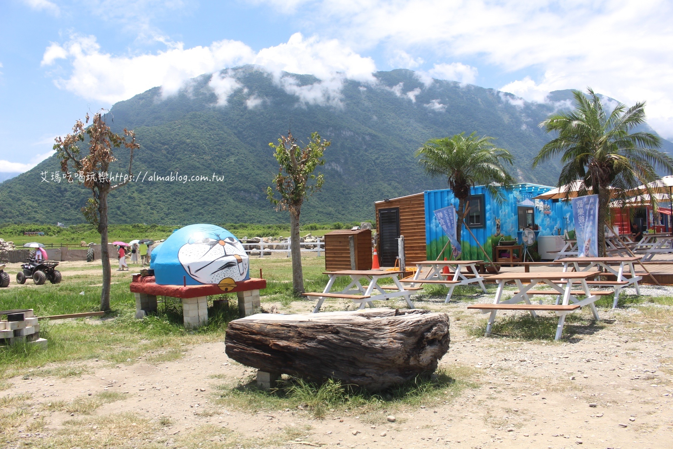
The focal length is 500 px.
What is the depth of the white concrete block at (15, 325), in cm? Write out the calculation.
Opposite edges: (5, 326), (25, 324)
True size ≈ 26.4 cm
Size in pixels = √((25 - 5)² + (326 - 324)²) = 20 px
Depth = focal length × true size / size in pixels = 500 × 26.4 / 20 = 660.0 cm
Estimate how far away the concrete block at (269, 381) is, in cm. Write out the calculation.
Opposite edges: (256, 376), (280, 376)
True size ≈ 24.0 cm
Size in pixels = 280 - 256 = 24 px
Depth = focal length × true size / size in pixels = 500 × 24.0 / 24 = 500.0 cm
